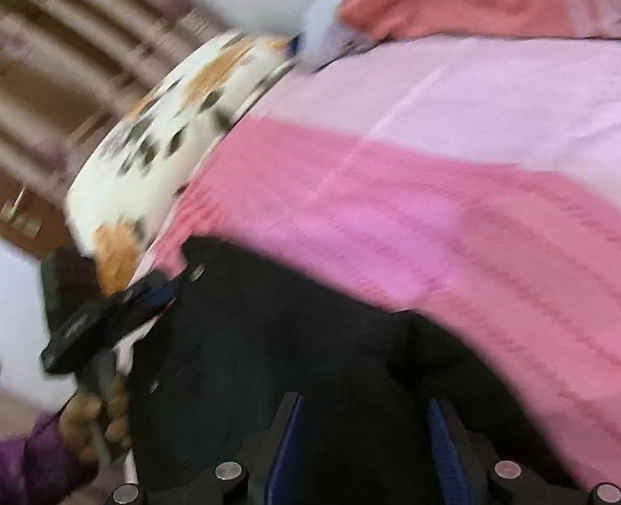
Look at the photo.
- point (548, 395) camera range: 0.09 m
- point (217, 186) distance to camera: 0.49 m
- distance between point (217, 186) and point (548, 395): 0.47 m
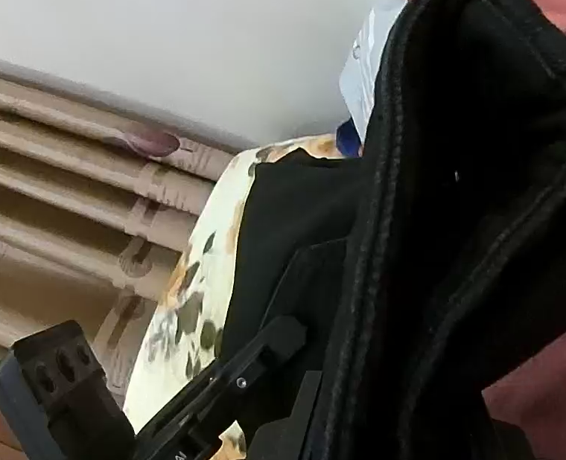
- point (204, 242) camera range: 0.79 m
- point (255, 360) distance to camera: 0.21 m
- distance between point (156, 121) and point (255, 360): 0.96 m
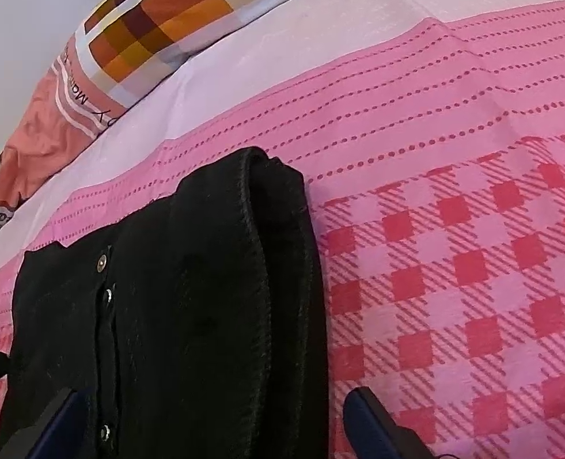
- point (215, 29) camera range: 0.37 m
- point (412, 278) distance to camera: 0.13 m
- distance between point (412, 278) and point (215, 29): 0.37 m
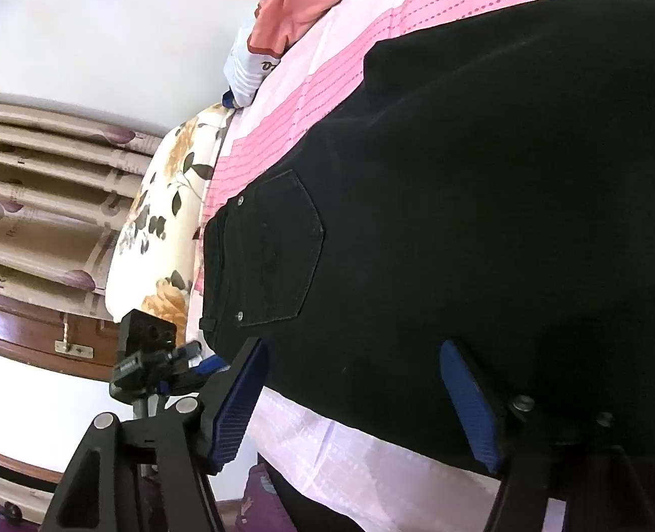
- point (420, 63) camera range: 0.14 m
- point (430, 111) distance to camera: 0.12 m
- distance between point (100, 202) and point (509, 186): 1.17 m
